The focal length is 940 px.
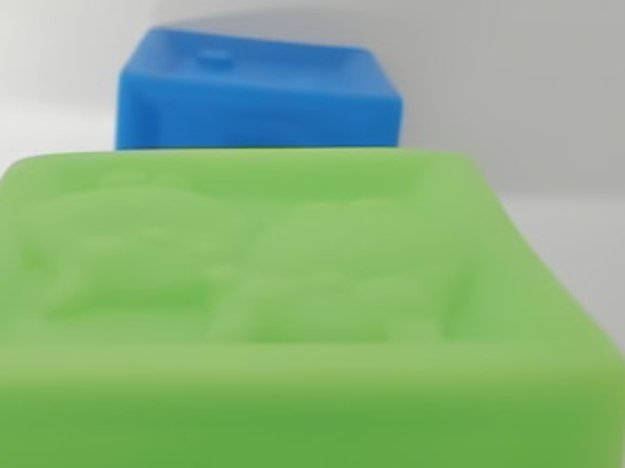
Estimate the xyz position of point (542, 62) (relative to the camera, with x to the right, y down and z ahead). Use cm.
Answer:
(5.5, -4.1, 22.8)

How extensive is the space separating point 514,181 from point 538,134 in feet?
0.042

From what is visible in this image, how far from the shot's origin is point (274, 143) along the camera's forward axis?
0.180 m

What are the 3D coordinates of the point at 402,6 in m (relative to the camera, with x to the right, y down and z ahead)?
(0.021, -0.054, 0.222)

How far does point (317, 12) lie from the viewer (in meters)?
0.222

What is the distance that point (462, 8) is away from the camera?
22.3cm

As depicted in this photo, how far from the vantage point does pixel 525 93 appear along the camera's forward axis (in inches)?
9.08

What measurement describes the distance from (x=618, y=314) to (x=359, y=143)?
10.8 centimetres

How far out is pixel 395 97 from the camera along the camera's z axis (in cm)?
17.6

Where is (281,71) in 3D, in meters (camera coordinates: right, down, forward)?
(-0.006, -0.035, 0.198)

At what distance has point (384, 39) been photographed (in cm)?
22.5

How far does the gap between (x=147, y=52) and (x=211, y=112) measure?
0.091ft

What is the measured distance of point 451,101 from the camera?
0.230 m

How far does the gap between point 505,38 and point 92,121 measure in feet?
0.335

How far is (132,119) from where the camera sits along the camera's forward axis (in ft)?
0.579

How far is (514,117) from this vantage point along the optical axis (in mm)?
233
